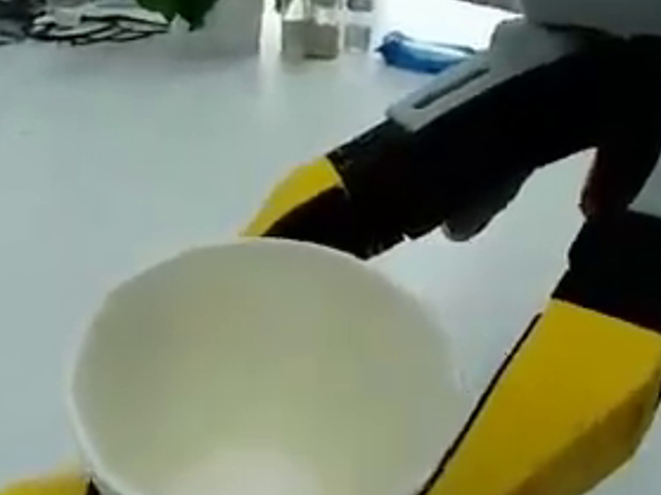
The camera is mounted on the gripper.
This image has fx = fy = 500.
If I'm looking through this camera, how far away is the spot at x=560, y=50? 0.126 meters
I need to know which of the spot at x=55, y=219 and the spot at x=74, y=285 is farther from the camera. the spot at x=55, y=219
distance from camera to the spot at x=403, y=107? 0.141 meters
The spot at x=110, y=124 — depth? 0.456 meters
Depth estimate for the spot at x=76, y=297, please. 0.256 meters
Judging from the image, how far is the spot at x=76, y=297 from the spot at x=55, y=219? 0.090 meters
